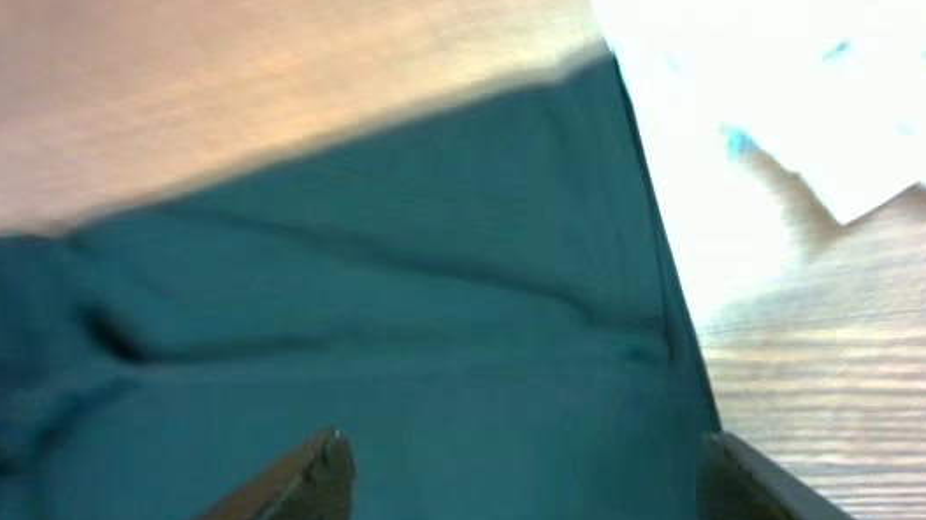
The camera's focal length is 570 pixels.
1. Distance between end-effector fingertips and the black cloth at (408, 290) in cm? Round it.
29
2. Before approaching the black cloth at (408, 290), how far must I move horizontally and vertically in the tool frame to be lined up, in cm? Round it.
8 to the left, 11 down
